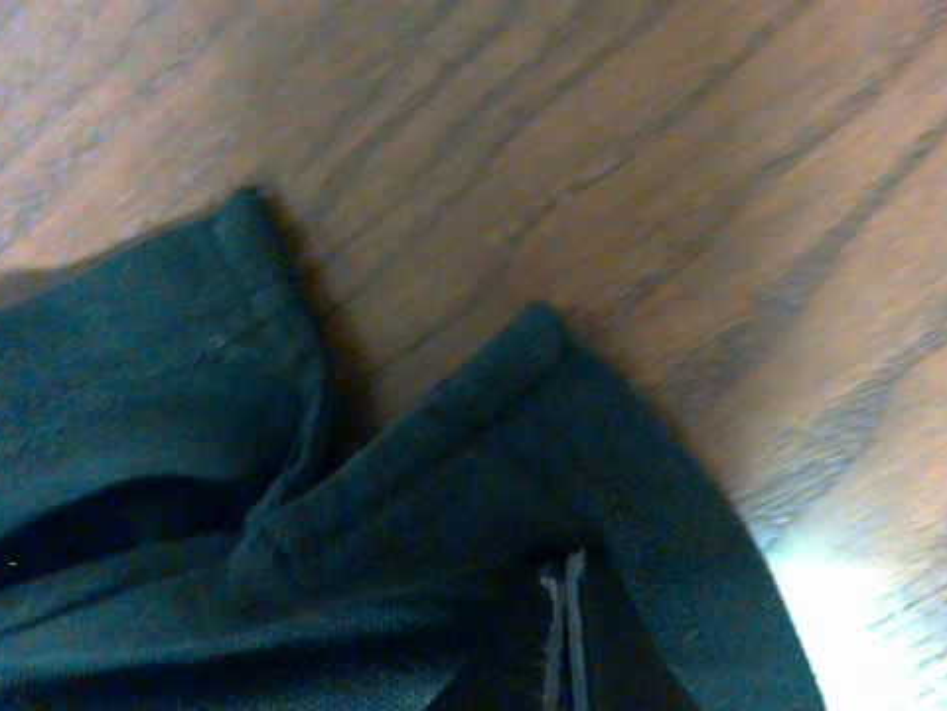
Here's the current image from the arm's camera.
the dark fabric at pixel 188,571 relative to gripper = 6 centimetres left, then 0 centimetres up, then 0 centimetres forward
